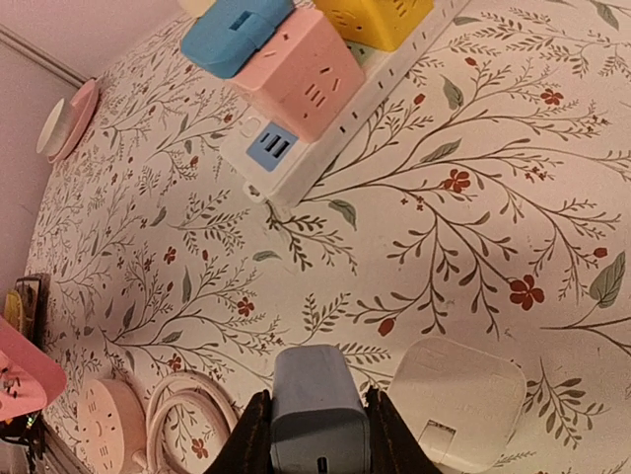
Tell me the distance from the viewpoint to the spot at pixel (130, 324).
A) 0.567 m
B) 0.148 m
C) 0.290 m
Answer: C
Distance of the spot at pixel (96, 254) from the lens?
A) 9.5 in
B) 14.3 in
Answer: B
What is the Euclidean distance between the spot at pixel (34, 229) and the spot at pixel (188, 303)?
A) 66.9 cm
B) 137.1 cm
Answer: A
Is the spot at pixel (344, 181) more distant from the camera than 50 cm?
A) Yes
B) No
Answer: B
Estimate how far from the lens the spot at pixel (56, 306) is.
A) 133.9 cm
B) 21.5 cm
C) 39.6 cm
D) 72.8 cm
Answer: C
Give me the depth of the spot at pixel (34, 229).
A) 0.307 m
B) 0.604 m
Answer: B
